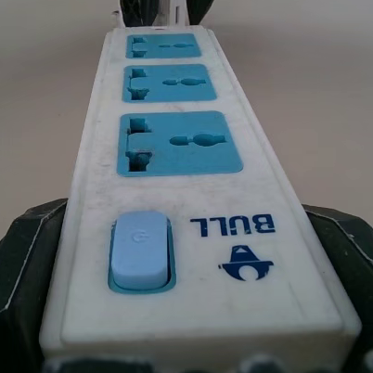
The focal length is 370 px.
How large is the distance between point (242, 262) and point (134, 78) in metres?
0.086

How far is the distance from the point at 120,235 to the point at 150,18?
0.178m

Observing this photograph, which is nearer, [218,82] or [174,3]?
[218,82]

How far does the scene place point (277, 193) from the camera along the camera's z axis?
0.280 feet

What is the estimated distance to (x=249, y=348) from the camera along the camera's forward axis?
63mm

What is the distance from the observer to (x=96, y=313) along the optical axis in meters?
0.062

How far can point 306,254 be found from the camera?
73 mm

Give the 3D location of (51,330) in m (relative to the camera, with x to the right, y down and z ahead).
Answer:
(-0.022, 0.024, 0.059)

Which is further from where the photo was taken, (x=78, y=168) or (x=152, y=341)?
(x=78, y=168)

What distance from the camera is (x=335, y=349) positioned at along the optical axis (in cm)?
6.6

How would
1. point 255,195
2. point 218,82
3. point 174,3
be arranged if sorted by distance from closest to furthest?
point 255,195 → point 218,82 → point 174,3

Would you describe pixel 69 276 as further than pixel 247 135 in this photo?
No

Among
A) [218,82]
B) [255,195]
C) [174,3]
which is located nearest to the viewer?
[255,195]

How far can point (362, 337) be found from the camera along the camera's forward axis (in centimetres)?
6.6

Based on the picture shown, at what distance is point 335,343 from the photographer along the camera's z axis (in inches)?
2.56

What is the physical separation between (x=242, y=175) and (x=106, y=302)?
4.5 centimetres

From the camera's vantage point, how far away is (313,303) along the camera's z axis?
0.066m

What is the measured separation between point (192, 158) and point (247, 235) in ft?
0.092

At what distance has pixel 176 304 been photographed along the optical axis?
0.211 feet

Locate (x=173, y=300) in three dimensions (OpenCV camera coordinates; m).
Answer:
(-0.002, 0.020, 0.065)

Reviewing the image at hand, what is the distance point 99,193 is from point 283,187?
1.68 inches

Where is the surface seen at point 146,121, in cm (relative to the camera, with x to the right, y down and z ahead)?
(-1.2, -2.0, 11.0)
